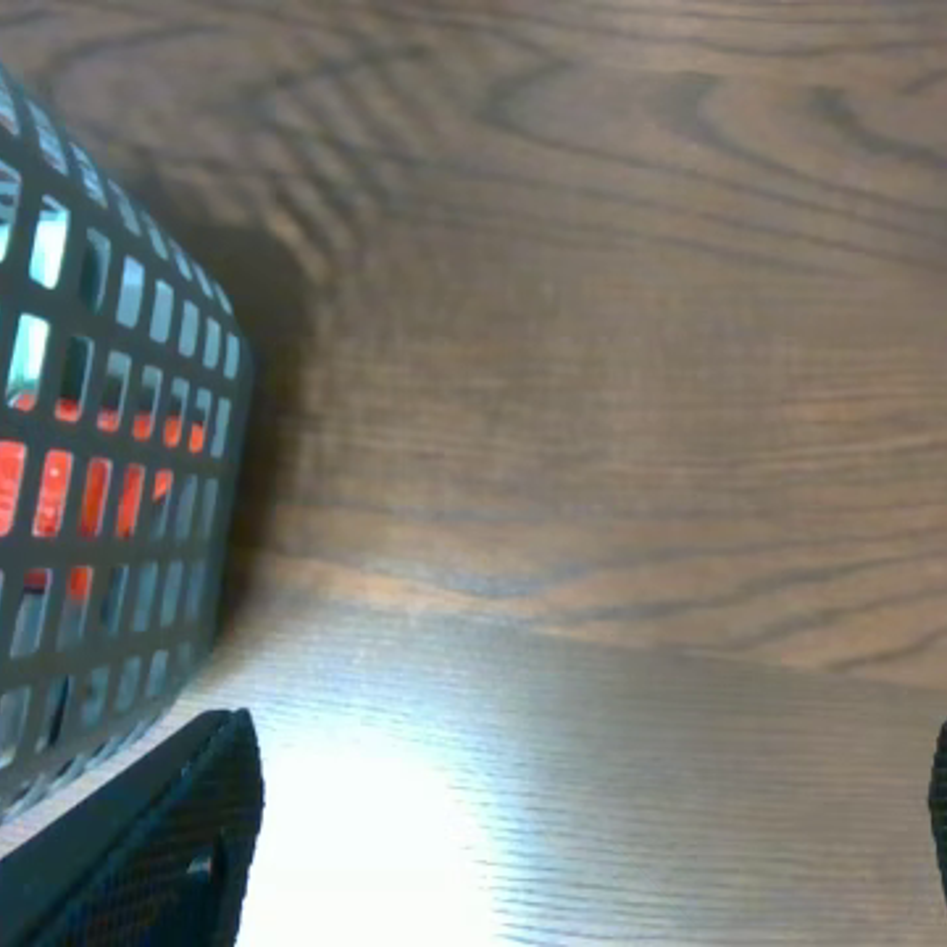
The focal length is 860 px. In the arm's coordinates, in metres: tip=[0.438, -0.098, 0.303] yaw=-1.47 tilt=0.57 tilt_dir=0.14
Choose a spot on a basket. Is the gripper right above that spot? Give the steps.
Basket: at (14, 353)
Going straight down, the gripper lands at: (626, 633)
Gap right in the picture ≈ -0.162 m
Gap up in the picture ≈ 0.083 m
Picture right, in the arm's axes = (cos(yaw), sin(yaw)) = (cos(-1.47), sin(-1.47)) = (0.101, -0.995)
Picture up, in the arm's axes = (-sin(yaw), cos(yaw)) = (0.995, 0.101)
Move = gap right * picture right + gap up * picture up = -0.162 * (0.101, -0.995) + 0.083 * (0.995, 0.101) = (0.066, 0.170) m
Goal = tip + move = (0.438, -0.098) + (0.066, 0.170) = (0.504, 0.072) m
Distance to move = sqrt(0.066^2 + 0.170^2) = 0.182 m
Lined up (within 0.02 m)? 0.182 >= 0.02, so no
